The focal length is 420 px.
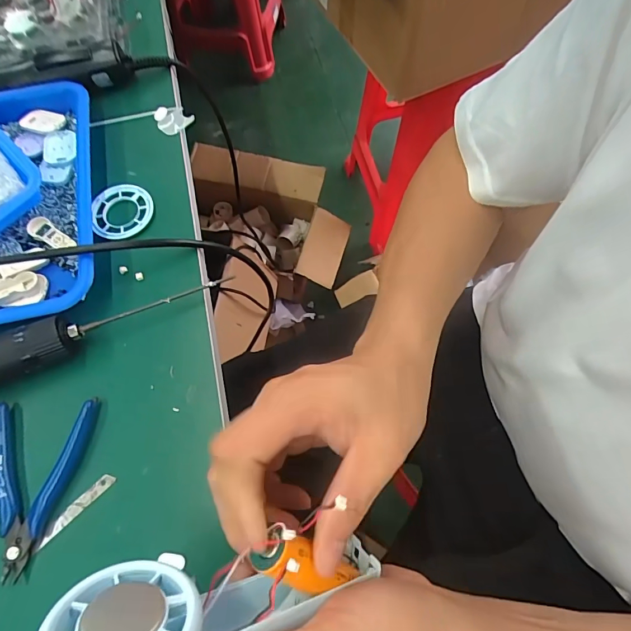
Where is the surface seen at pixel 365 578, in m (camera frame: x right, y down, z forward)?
(0.026, 0.137, 0.217)

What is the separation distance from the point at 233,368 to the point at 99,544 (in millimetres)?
343

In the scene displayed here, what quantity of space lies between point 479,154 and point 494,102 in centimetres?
3.6

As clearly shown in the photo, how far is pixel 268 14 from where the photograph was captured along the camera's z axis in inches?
64.18

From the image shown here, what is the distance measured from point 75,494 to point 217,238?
0.628 metres

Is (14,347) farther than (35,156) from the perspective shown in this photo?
No

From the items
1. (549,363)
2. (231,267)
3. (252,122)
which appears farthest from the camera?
(252,122)

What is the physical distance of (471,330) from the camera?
45.9cm

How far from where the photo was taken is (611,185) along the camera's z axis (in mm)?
218

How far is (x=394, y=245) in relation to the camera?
34.8cm

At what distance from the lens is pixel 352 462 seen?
208mm

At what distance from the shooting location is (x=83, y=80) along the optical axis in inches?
16.91

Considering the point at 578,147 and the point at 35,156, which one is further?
the point at 35,156

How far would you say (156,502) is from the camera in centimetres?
29.3

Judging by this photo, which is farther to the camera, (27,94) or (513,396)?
(27,94)

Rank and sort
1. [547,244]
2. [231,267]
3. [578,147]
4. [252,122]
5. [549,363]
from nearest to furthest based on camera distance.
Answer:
[578,147] < [547,244] < [549,363] < [231,267] < [252,122]

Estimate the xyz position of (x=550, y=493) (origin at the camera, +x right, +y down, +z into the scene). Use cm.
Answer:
(20.7, 15.7, 36.8)

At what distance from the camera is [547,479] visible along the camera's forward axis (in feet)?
1.195

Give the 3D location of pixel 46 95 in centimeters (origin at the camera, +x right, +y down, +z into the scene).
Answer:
(-27.3, -22.3, 42.3)

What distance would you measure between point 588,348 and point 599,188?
101 mm

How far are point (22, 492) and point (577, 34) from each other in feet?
1.498

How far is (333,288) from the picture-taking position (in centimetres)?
103.0

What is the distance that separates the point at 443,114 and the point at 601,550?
0.705 metres
